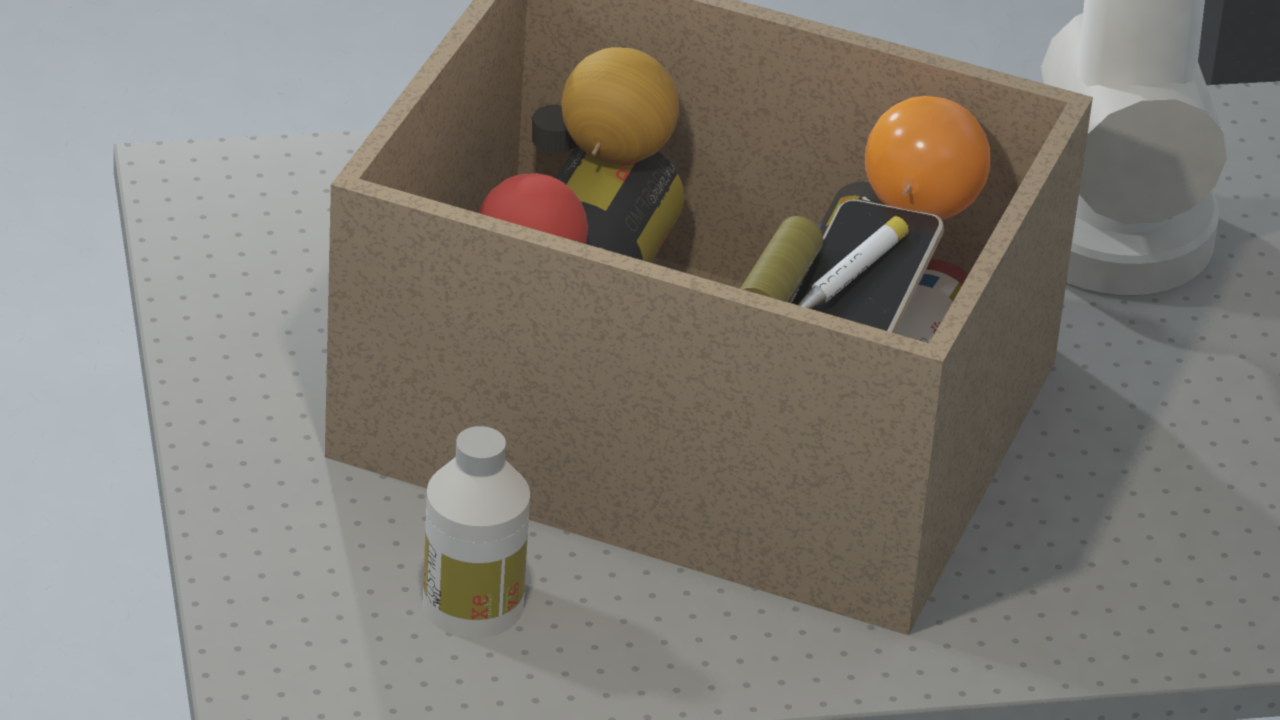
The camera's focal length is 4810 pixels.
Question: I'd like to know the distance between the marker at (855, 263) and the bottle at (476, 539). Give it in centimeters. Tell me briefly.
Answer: About 31 cm apart.

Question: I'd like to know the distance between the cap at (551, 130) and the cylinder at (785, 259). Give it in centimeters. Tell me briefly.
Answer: About 23 cm apart.

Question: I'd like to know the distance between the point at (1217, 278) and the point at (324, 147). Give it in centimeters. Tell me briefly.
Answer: About 63 cm apart.

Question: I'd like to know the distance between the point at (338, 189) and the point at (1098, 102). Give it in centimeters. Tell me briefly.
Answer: About 55 cm apart.

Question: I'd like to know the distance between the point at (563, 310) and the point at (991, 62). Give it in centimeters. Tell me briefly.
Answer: About 189 cm apart.

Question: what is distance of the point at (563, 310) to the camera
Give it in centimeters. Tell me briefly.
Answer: About 296 cm.

